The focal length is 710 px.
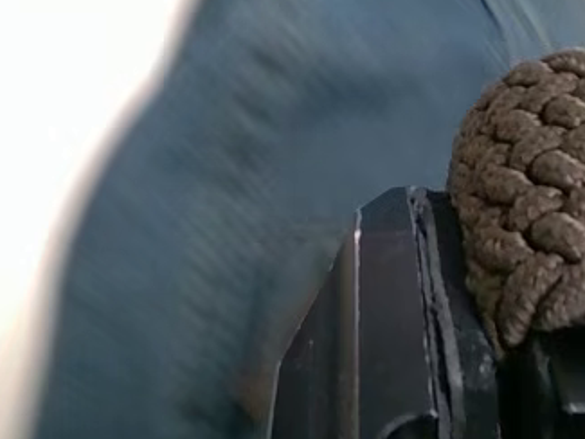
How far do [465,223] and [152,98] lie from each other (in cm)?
12.7

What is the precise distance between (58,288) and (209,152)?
0.154ft

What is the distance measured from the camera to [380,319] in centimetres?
6.4

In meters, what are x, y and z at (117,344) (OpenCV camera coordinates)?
(-0.038, 0.027, 0.160)

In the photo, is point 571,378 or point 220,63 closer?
point 571,378

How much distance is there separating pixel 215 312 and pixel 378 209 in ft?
0.303

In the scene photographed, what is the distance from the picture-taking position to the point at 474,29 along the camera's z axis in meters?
0.209

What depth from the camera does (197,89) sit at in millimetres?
183

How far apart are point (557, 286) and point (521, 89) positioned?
0.090 feet

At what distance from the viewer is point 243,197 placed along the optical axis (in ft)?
0.574

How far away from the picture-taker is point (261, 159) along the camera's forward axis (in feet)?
0.587

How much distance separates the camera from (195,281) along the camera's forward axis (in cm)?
16.7

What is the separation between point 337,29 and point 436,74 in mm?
31

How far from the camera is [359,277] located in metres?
0.069

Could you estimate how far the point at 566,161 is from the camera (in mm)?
65

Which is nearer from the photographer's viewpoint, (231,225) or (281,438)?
(281,438)

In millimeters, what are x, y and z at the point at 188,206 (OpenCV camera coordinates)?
(-24, -3, 172)

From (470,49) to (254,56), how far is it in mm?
65

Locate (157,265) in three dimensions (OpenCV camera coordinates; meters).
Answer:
(-0.030, 0.010, 0.167)

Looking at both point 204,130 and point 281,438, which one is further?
point 204,130

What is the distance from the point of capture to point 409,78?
0.637ft
